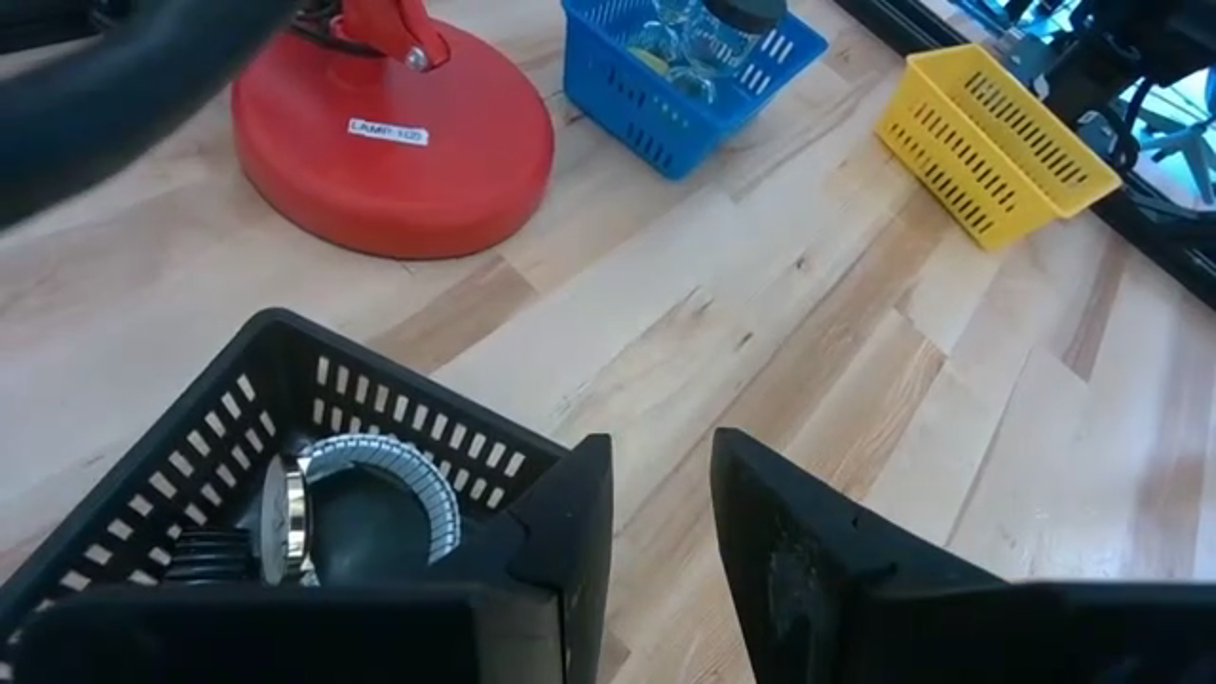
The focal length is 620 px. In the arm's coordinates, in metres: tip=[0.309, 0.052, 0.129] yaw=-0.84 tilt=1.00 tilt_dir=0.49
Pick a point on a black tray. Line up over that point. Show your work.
Black tray: pixel (380, 519)
Where the gripper would land: (509, 612)
Gap right in the image: about -0.049 m
Gap up in the image: about 0.026 m
Image right, in the arm's axes = (cos(yaw), sin(yaw)) = (cos(-0.84), sin(-0.84)) = (0.667, -0.745)
Image up, in the arm's axes = (-sin(yaw), cos(yaw)) = (0.745, 0.667)
Move = gap right * image right + gap up * image up = -0.049 * (0.667, -0.745) + 0.026 * (0.745, 0.667) = (-0.013, 0.054) m
New position = tip + move = (0.309, 0.052) + (-0.013, 0.054) = (0.296, 0.106) m
Distance to move = sqrt((-0.013)^2 + 0.054^2) = 0.056 m
Lined up to begin with (within 0.02 m)? 0.056 >= 0.02, so no
